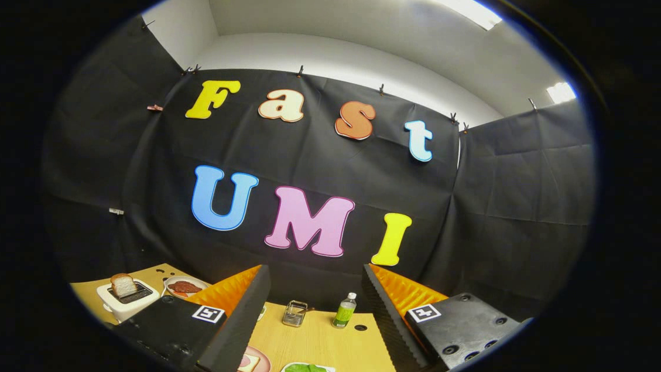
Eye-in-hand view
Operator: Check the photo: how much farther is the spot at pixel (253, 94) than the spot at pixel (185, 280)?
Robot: 11.5 inches
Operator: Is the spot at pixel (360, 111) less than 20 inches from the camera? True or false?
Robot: false
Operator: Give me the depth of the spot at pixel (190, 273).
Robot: 27.5 inches
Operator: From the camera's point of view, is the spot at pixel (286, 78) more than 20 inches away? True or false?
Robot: true
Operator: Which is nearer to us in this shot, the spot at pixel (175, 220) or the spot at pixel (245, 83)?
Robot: the spot at pixel (175, 220)
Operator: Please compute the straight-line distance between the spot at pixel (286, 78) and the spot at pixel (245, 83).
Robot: 9.7 inches
